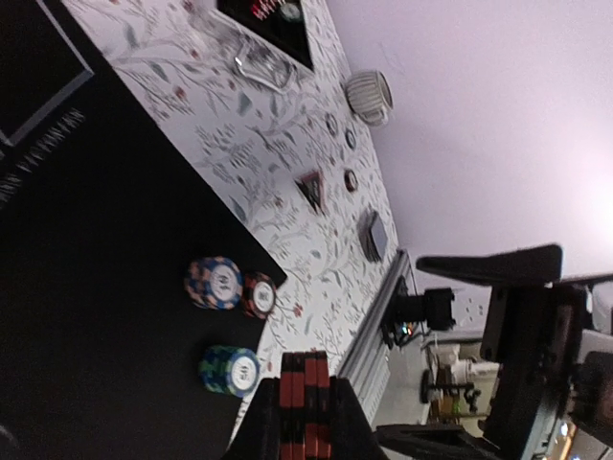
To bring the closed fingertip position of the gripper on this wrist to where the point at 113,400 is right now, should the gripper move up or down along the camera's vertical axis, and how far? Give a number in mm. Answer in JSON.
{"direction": "down", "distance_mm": 57}

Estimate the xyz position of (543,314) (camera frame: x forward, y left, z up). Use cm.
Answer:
(15.1, -14.2, -5.2)

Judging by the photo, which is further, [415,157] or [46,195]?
[415,157]

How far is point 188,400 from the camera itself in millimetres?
210

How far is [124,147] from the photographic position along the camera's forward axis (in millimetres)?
194

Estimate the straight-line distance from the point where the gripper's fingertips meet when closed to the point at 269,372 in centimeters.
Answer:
22.5

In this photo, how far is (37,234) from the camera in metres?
0.14

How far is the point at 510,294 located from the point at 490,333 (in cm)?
2.8

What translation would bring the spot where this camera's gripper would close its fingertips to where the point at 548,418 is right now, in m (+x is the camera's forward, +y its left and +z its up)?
(0.023, -0.129, -0.049)

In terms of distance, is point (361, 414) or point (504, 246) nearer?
point (361, 414)

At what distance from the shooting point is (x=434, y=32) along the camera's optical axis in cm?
61.8

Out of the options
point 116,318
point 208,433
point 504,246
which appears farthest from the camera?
point 504,246

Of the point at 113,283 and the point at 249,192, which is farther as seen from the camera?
the point at 249,192

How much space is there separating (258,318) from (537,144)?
0.71 meters

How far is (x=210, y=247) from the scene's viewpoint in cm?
25.5

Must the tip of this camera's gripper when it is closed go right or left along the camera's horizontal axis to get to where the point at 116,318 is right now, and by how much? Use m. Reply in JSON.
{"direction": "left", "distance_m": 0.117}

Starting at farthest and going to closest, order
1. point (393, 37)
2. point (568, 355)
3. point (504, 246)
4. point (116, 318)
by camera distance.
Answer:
point (504, 246), point (393, 37), point (116, 318), point (568, 355)

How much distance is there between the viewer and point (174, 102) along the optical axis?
0.25 meters

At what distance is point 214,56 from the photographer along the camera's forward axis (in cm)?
29.5

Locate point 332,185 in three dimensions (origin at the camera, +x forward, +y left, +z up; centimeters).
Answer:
(49.0, -4.6, 6.2)

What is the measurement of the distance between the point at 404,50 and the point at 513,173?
38.6 cm

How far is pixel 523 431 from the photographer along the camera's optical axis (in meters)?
0.12

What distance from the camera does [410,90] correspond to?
0.70 m

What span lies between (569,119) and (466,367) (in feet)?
3.78

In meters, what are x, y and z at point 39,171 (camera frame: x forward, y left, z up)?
(0.144, 0.151, 0.032)

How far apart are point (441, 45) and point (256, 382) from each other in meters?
0.75

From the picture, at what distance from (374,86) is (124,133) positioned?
1.656 feet
